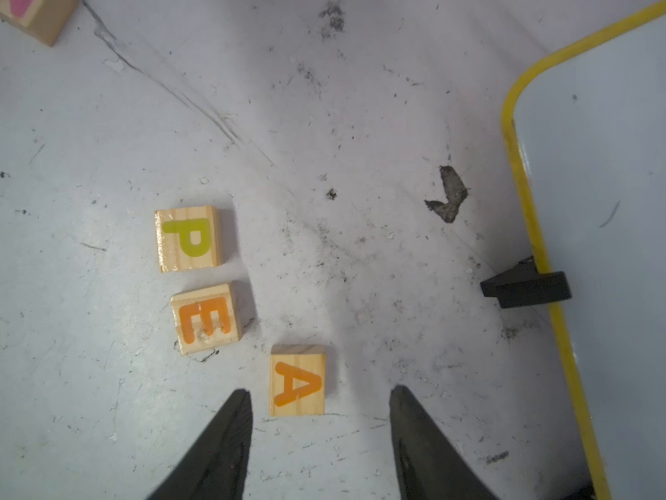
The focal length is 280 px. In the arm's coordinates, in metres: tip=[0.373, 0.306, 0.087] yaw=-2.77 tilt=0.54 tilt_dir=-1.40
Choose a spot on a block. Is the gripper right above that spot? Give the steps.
Block: pixel (298, 380)
Where the gripper would land: (306, 352)
Offset right in the image ≈ -0.005 m
Offset up in the image ≈ -0.013 m
Image right, in the arm's axes = (cos(yaw), sin(yaw)) = (cos(-2.77), sin(-2.77)) = (-0.932, -0.363)
Image up, in the arm's axes = (-sin(yaw), cos(yaw)) = (0.363, -0.932)
Move = offset right × image right + offset up × image up = -0.005 × (-0.932, -0.363) + (-0.013) × (0.363, -0.932) = (0.000, 0.014) m
Goal = tip + move = (0.373, 0.306) + (0.000, 0.014) = (0.373, 0.320) m
Length of the move = √(0.000² + 0.014²) = 0.014 m
Lined up (within 0.02 m)? 0.014 < 0.02, so yes
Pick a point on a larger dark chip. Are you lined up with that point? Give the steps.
Larger dark chip: pixel (448, 194)
Where the gripper would land: (306, 352)
Offset right in the image ≈ 0.087 m
Offset up in the image ≈ 0.084 m
Image right, in the arm's axes = (cos(yaw), sin(yaw)) = (cos(-2.77), sin(-2.77)) = (-0.932, -0.363)
Image up, in the arm's axes = (-sin(yaw), cos(yaw)) = (0.363, -0.932)
Move = offset right × image right + offset up × image up = 0.087 × (-0.932, -0.363) + 0.084 × (0.363, -0.932) = (-0.051, -0.110) m
Goal = tip + move = (0.373, 0.306) + (-0.051, -0.110) = (0.322, 0.196) m
Length of the move = √((-0.051)² + (-0.110)²) = 0.121 m
Lined up (within 0.02 m)? 0.121 ≥ 0.02, so no
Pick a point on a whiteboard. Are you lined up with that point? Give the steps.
Whiteboard: pixel (635, 217)
Where the gripper would land: (306, 352)
Offset right in the image ≈ 0.150 m
Offset up in the image ≈ 0.066 m
Image right, in the arm's axes = (cos(yaw), sin(yaw)) = (cos(-2.77), sin(-2.77)) = (-0.932, -0.363)
Image up, in the arm's axes = (-sin(yaw), cos(yaw)) = (0.363, -0.932)
Move = offset right × image right + offset up × image up = 0.150 × (-0.932, -0.363) + 0.066 × (0.363, -0.932) = (-0.116, -0.116) m
Goal = tip + move = (0.373, 0.306) + (-0.116, -0.116) = (0.257, 0.190) m
Length of the move = √((-0.116)² + (-0.116)²) = 0.164 m
Lined up (within 0.02 m)? 0.164 ≥ 0.02, so no
